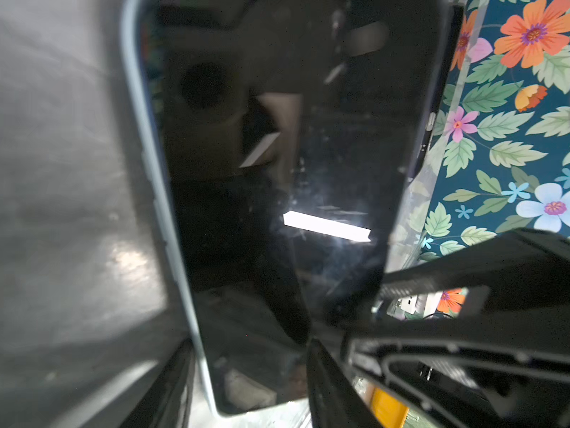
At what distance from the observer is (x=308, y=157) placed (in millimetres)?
73

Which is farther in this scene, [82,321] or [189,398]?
[189,398]

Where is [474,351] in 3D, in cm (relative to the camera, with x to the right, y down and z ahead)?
(5.8, 4.0, 8.2)

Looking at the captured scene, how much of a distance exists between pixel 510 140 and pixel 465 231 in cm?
18.5

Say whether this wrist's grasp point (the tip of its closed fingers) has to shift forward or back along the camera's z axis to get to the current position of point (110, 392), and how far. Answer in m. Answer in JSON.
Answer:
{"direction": "back", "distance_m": 0.024}

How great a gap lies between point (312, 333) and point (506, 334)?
0.060 meters

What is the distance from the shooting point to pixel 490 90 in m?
0.505

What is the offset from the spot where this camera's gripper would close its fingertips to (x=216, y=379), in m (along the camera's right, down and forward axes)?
(-0.015, 0.012, 0.003)

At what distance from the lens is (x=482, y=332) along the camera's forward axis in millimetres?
82

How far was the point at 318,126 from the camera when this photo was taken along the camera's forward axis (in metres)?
0.070

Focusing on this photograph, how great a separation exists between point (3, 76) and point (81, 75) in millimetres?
12

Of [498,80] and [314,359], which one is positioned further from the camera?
[498,80]

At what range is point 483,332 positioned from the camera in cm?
8.2

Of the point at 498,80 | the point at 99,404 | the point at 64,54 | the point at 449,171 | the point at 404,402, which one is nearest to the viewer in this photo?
the point at 64,54

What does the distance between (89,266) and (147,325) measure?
29 mm

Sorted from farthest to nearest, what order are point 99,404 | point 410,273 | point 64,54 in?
point 410,273 → point 99,404 → point 64,54

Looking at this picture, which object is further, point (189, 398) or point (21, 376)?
point (189, 398)

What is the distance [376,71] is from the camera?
0.069 m

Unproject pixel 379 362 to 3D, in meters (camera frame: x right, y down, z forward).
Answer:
(0.033, 0.049, 0.089)

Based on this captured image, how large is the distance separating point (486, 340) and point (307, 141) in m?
0.076

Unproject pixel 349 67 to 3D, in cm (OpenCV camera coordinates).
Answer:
(1.6, -3.6, 6.6)

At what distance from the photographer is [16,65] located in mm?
37

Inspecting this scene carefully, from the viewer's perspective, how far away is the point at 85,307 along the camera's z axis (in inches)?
2.24

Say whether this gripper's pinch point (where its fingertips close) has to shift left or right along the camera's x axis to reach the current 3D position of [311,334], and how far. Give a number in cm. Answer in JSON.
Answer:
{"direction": "right", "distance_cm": 2.5}

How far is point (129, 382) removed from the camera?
7.3 centimetres

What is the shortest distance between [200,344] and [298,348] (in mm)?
42

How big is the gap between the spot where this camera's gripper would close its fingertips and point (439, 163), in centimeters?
52.1
